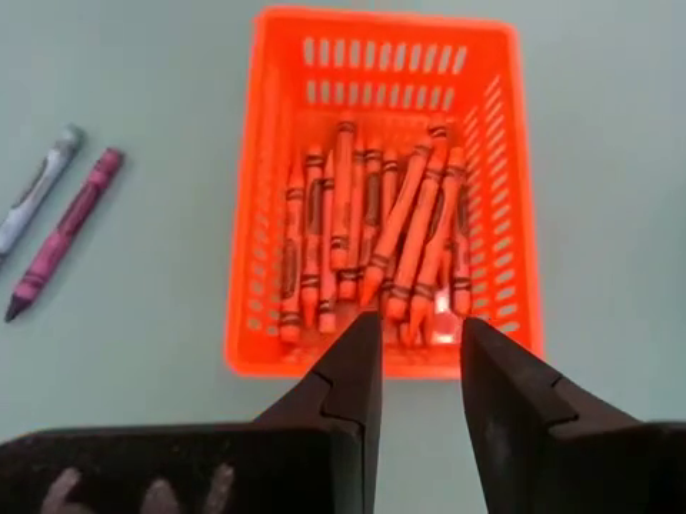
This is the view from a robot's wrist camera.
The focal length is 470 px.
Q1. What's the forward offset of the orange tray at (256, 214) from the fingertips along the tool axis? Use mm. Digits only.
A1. 84

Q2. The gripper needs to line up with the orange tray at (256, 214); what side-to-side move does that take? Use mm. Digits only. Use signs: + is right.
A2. -61

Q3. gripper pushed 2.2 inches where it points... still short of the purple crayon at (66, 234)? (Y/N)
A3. Y

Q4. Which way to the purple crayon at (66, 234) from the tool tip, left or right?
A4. left

